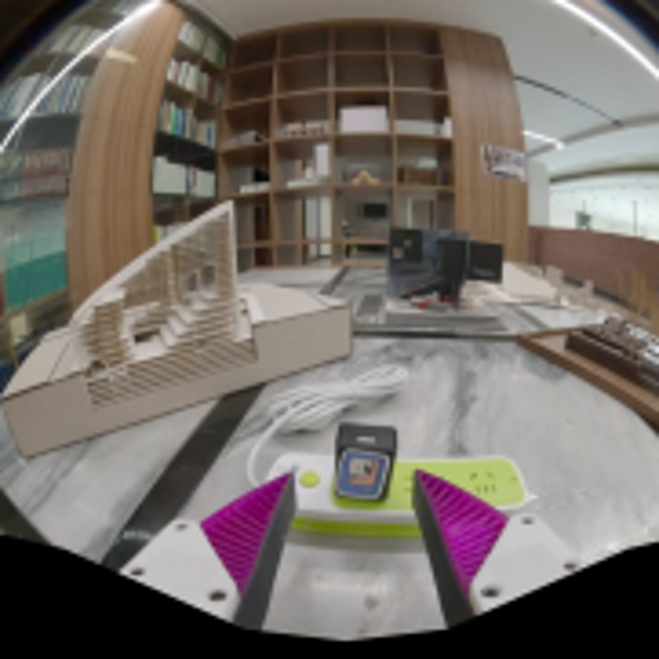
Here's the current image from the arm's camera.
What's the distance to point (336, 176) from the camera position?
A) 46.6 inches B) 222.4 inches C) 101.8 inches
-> C
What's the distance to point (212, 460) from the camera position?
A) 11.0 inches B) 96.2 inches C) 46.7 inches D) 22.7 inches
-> A
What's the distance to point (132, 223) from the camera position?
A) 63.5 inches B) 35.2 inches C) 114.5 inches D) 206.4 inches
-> A
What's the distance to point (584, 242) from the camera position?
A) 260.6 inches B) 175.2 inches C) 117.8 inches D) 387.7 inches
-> B
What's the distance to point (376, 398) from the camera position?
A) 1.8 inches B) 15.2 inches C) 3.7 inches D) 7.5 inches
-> B
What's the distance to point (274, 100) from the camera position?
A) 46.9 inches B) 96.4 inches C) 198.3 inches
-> B
